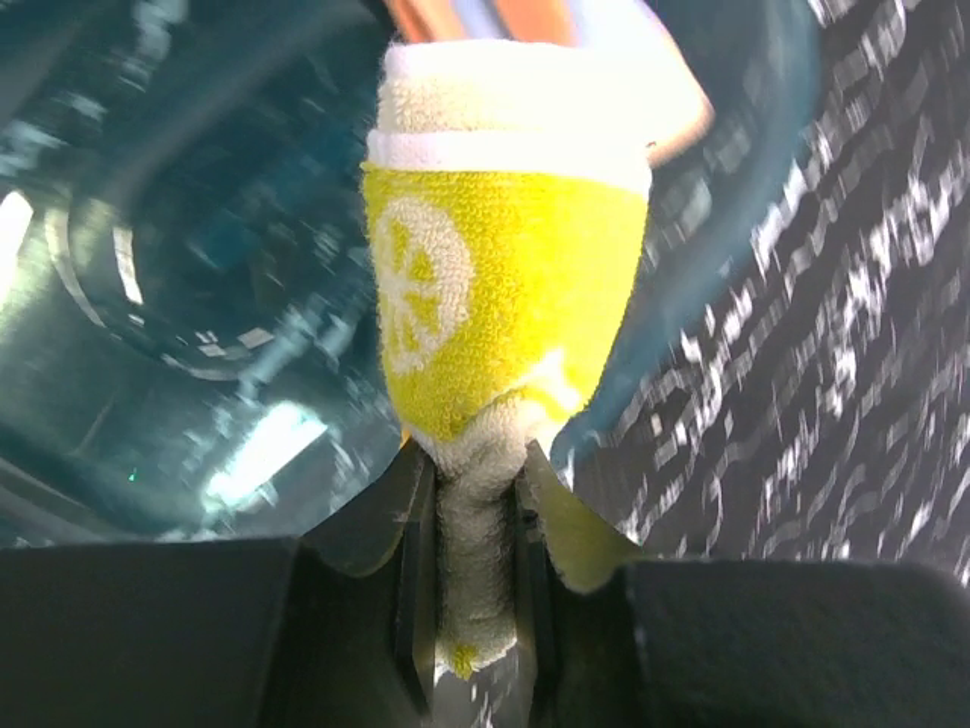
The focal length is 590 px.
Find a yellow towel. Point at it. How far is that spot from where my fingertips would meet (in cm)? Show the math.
Where the fingertips would meet: pixel (479, 446), depth ≈ 14.9 cm
Yellow towel: pixel (506, 200), depth ≈ 10.3 cm
Forward = object depth - fingertip depth = 10.3 - 14.9 = -4.6 cm
Right of the fingertips ≈ 0.5 cm
Down from the fingertips ≈ -4.9 cm
Straight-line distance = sqrt(forward^2 + right^2 + down^2) = sqrt((-4.6)^2 + 0.5^2 + (-4.9)^2) = 6.7 cm
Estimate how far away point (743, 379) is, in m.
0.36
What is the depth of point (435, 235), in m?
0.11
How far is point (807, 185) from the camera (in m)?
0.36
